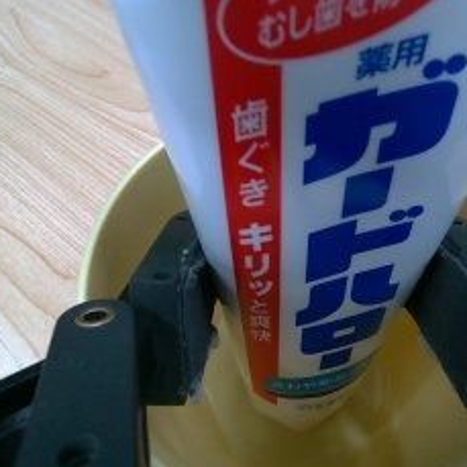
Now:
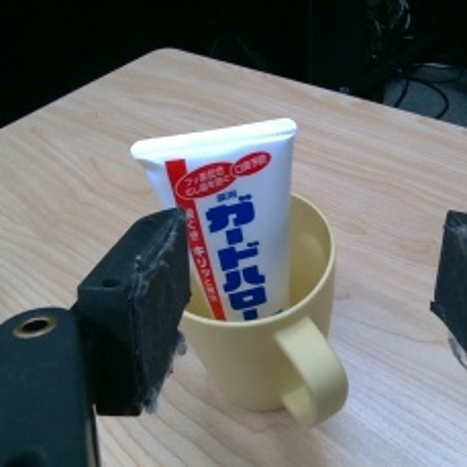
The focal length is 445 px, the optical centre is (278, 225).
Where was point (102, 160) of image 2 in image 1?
[30, 14]
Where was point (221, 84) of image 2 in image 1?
out of view
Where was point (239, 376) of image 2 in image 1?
out of view
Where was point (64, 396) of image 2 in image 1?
on the gripper
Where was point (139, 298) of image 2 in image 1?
on the gripper
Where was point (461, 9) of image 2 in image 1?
out of view
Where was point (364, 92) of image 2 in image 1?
out of view
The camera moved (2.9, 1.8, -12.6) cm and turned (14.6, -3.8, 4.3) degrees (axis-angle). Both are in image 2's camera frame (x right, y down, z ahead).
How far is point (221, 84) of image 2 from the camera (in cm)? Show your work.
Same point in image 1: out of view, so can't triangulate
Depth ≈ 54.9 cm
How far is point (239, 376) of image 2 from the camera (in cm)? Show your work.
Same point in image 1: out of view, so can't triangulate
Depth ≈ 21.2 cm
